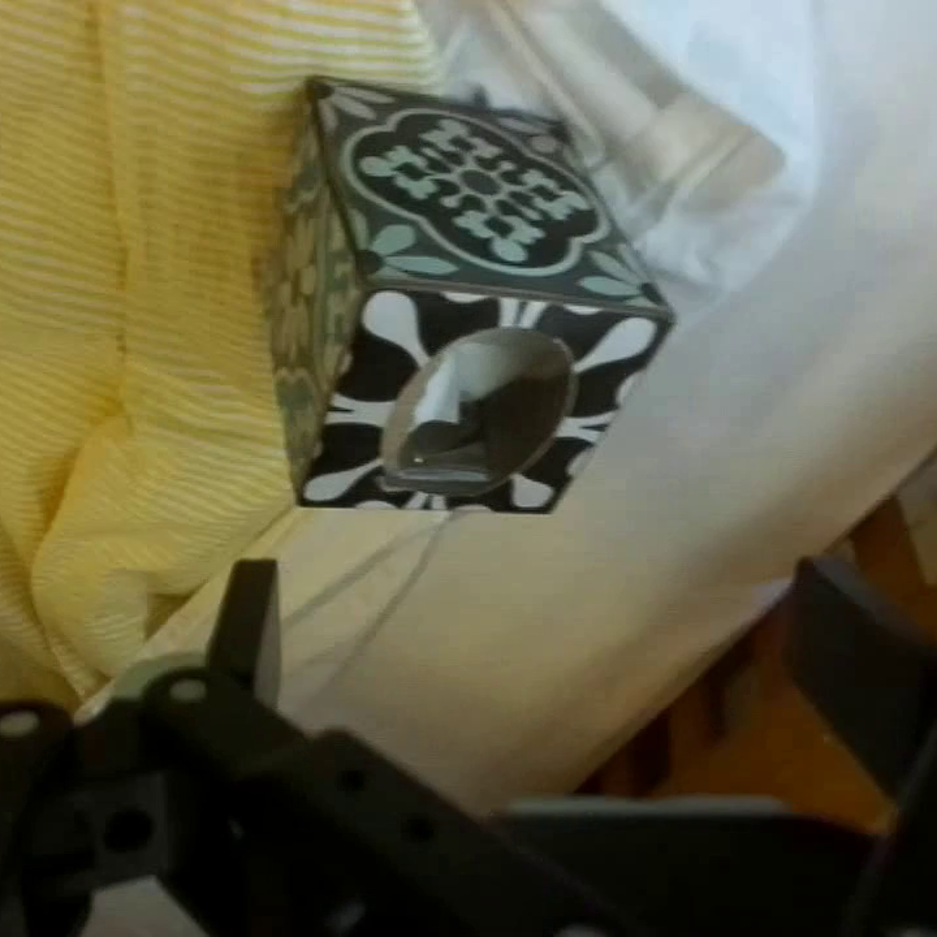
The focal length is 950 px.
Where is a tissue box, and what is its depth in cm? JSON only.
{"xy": [467, 310], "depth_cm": 30.1}
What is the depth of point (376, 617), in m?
0.621
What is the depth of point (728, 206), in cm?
38.8
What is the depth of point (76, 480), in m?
0.573
